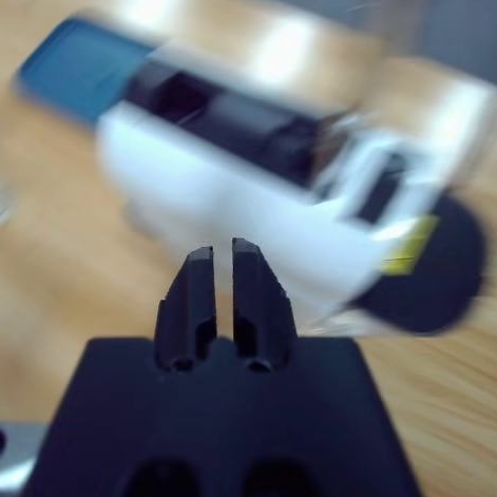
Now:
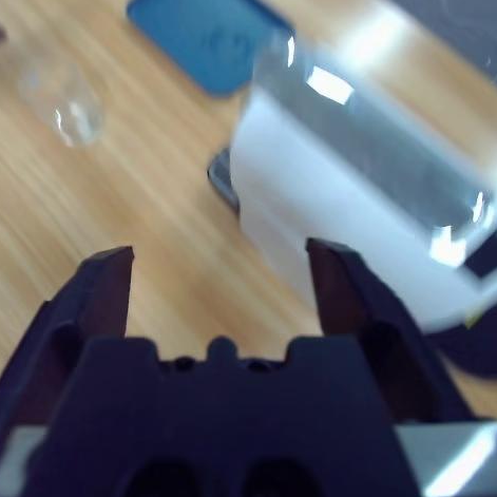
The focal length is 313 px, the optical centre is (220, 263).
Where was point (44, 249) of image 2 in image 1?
out of view
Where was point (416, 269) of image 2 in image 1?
[312, 237]
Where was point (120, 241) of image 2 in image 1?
[53, 312]
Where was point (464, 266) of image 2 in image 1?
[355, 216]
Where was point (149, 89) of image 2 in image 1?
[46, 156]
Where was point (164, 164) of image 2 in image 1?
[79, 221]
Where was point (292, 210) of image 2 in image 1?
[184, 221]
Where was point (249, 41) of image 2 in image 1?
hidden
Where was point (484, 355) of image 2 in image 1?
[429, 302]
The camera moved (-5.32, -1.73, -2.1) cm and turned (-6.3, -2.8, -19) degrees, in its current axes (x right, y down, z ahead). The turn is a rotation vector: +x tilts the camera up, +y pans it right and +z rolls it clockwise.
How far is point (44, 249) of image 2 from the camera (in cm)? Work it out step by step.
In image 1: out of view, so can't triangulate
Estimated depth ~ 41.4 cm
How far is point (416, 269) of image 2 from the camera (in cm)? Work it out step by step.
In image 1: (312, 237)
Lens distortion: small
Corrected for the turn = (312, 237) rotated by (6.3, 2.8, 19) degrees = (339, 237)
Disparity in x = 339 - 416 = -77 px
Pixels from centre = 339 - 220 = 119 px
Depth = (focal length * move right - pixels from centre * move ahead) / disparity = (313 * (-5.32) - 119 * (-2.1)) / (-77) = (-1665.16 - (-249.9)) / (-77) = -1415.26 / (-77) = 18.4 cm
